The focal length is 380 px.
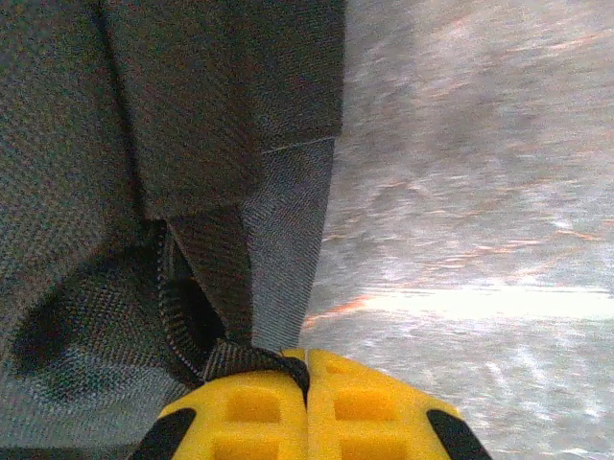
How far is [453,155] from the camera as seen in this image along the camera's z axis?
130 millimetres

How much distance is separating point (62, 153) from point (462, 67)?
114 mm

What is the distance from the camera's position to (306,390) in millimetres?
71

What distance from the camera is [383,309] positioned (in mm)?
161

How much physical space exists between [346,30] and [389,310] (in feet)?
0.365

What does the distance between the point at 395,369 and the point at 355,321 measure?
0.028 meters

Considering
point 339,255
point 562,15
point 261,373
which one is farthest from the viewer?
point 339,255

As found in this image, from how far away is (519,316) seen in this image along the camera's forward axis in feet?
0.454

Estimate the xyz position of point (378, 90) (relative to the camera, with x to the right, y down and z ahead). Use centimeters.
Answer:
(2.4, -4.8, 13.3)

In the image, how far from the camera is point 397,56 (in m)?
0.127

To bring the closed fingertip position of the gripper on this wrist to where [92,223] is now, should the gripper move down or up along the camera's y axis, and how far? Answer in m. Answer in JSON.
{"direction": "up", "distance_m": 0.036}

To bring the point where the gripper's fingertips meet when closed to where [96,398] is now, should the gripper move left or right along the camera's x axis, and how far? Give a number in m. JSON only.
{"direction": "left", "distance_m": 0.048}

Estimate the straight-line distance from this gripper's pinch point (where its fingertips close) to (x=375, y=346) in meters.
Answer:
0.084

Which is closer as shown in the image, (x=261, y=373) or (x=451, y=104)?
(x=261, y=373)

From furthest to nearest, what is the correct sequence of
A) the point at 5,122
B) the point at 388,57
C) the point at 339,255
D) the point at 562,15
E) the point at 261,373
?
the point at 339,255 → the point at 388,57 → the point at 562,15 → the point at 261,373 → the point at 5,122

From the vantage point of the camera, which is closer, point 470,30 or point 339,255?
point 470,30

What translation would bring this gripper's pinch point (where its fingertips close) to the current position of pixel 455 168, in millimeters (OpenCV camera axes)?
(50, -56, 37)

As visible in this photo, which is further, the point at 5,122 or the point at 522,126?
the point at 522,126

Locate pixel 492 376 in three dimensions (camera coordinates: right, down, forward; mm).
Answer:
(74, 61, 151)

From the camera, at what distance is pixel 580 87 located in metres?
0.109

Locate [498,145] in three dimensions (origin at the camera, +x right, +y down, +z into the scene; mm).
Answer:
(62, -27, 123)

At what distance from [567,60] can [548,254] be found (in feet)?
0.201

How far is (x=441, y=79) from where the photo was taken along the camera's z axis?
0.123m

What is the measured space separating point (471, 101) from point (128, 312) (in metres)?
0.117

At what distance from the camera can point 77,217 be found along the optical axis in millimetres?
59

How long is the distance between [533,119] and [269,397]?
11.2cm

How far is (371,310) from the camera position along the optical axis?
164mm
